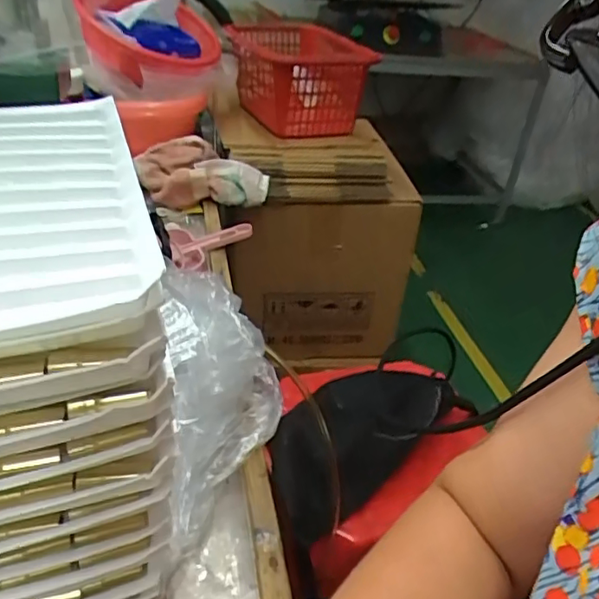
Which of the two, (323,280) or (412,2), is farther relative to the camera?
(412,2)

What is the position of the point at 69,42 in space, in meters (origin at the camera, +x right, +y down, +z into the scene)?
(-0.201, -0.225, 0.514)

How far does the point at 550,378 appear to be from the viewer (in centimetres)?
30.0

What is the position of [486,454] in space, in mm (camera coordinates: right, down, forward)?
(108, 90, 339)

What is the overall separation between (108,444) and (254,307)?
61.9cm

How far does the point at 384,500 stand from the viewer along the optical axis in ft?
2.236

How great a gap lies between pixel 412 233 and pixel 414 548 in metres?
0.719

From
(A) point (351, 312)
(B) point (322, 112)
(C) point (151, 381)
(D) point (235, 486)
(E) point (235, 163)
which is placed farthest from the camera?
(A) point (351, 312)

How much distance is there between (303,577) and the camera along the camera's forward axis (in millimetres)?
658

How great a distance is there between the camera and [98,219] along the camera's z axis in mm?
340

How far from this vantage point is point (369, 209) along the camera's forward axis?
0.927 metres

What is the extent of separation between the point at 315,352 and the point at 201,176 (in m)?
0.425

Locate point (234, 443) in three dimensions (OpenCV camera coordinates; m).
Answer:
(-0.052, 0.116, 0.471)

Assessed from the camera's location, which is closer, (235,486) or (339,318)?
(235,486)

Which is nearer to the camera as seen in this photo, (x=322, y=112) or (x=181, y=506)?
(x=181, y=506)

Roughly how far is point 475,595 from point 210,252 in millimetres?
509

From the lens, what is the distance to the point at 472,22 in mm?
2283

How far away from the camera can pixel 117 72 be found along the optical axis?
2.570ft

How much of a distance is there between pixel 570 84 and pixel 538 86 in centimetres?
35.0

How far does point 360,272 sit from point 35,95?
604 mm

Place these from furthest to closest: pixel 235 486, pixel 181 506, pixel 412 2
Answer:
pixel 412 2 → pixel 235 486 → pixel 181 506

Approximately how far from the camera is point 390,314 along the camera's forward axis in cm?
107.1

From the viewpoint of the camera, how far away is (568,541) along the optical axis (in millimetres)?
265
